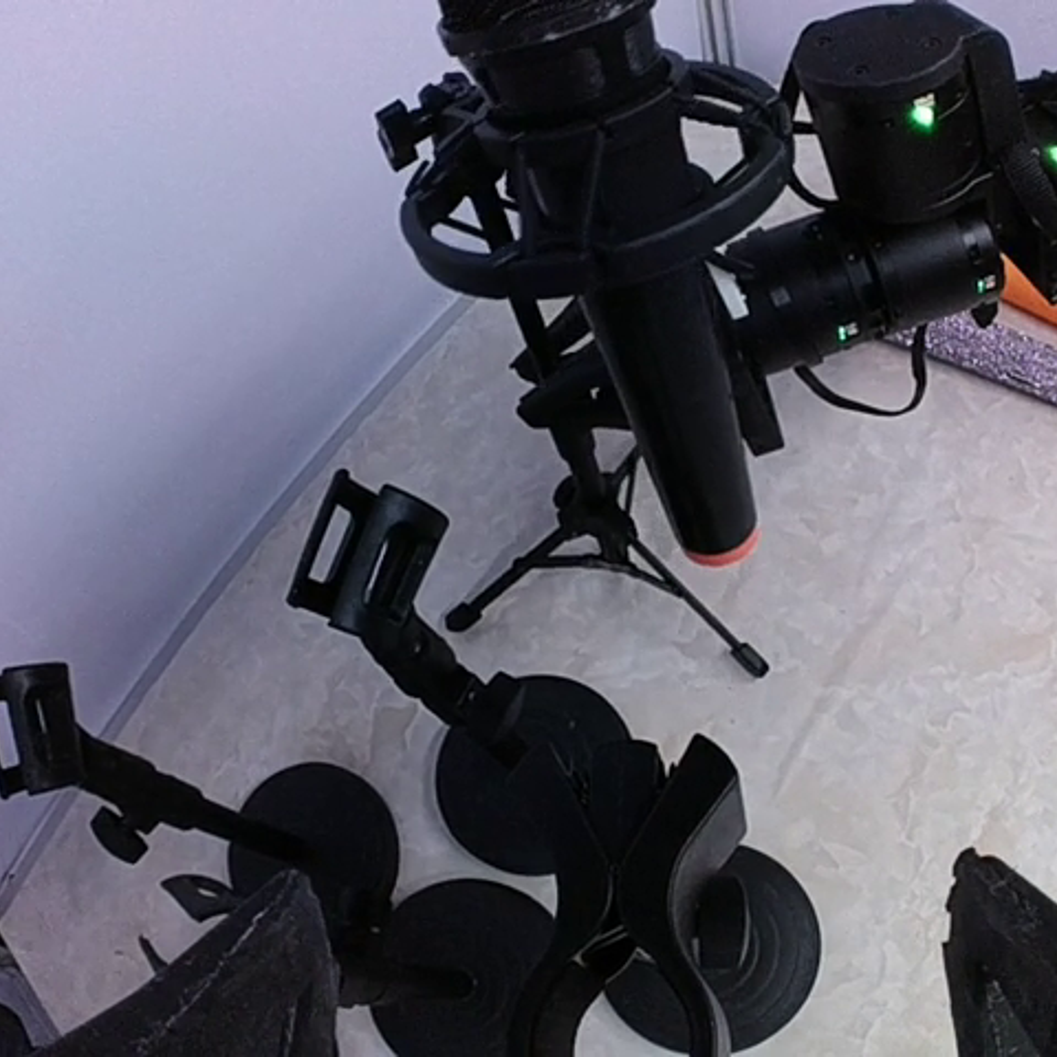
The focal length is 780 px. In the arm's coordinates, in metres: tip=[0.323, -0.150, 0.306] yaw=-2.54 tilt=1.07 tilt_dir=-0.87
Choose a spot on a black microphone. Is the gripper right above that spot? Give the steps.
Black microphone: at (553, 64)
Where the gripper would land: (694, 945)
Error right in the image ≈ -0.005 m
Error up in the image ≈ 0.145 m
Image right, in the arm's axes = (cos(yaw), sin(yaw)) = (cos(-2.54), sin(-2.54)) = (-0.824, -0.566)
Image up, in the arm's axes = (-sin(yaw), cos(yaw)) = (0.566, -0.824)
Move = error right × image right + error up × image up = -0.005 × (-0.824, -0.566) + 0.145 × (0.566, -0.824) = (0.086, -0.117) m
New position = tip + move = (0.323, -0.150) + (0.086, -0.117) = (0.409, -0.267) m
Length of the move = √(0.086² + (-0.117)²) = 0.145 m
Lined up (within 0.02 m)? 0.145 ≥ 0.02, so no
